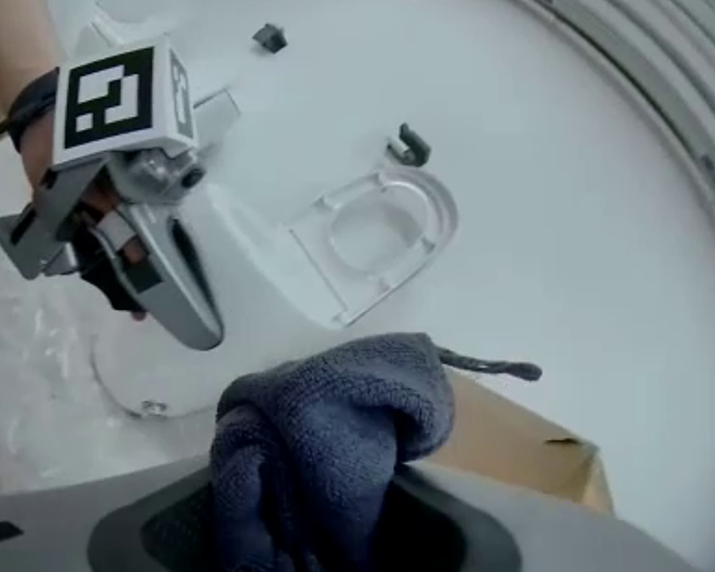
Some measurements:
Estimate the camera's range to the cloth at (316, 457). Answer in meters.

About 0.062 meters

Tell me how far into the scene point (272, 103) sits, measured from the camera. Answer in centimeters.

About 124.4 centimeters

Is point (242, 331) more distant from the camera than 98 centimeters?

No

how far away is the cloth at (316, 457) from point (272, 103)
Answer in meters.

About 1.576 meters

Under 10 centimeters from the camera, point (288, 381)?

Yes

